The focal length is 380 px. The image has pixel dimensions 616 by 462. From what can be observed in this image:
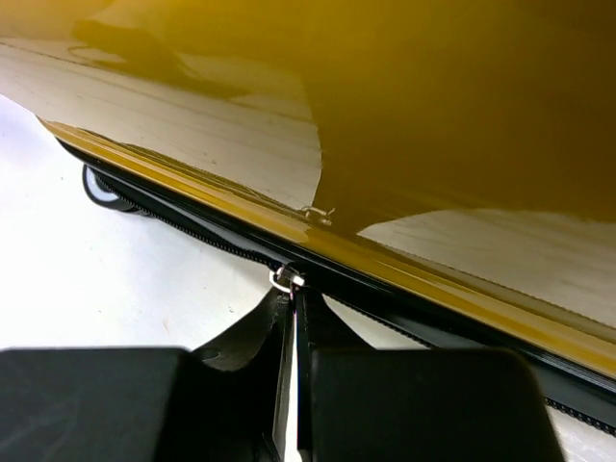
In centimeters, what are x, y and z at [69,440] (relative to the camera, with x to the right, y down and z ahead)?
(-1.8, 1.5, 2.8)

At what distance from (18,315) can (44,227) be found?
0.073 meters

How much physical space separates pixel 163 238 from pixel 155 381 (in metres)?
0.267

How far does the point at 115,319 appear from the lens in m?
0.270

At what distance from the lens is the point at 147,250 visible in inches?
11.02

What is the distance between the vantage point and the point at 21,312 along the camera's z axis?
0.968 feet

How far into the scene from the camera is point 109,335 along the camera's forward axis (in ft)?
0.877

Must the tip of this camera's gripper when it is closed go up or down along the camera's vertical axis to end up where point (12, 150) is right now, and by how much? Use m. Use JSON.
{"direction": "up", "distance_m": 0.099}

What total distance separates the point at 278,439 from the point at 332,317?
0.033m

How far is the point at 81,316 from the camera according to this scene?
27.9 centimetres

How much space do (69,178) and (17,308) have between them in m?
0.114

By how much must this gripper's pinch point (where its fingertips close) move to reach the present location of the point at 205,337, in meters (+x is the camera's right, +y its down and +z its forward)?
(-0.063, 0.048, 0.098)

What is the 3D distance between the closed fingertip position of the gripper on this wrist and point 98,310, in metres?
0.201

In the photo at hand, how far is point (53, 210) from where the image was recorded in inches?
12.53

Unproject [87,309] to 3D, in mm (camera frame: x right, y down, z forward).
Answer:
(-167, 56, 279)

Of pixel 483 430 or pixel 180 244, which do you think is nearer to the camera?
pixel 483 430

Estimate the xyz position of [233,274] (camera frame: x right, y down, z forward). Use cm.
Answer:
(-5.2, 2.7, 25.5)

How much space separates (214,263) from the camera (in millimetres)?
261

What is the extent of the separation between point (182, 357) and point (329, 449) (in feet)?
0.047

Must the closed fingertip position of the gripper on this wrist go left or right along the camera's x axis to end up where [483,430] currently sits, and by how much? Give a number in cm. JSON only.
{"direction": "right", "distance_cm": 1.8}

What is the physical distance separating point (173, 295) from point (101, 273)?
69 mm

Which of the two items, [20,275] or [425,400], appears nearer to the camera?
[425,400]

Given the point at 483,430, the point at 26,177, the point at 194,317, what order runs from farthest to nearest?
1. the point at 26,177
2. the point at 194,317
3. the point at 483,430

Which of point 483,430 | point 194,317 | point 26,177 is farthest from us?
point 26,177

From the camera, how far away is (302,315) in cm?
10.0

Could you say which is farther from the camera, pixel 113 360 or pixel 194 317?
pixel 194 317

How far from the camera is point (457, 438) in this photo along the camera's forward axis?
2.8 cm
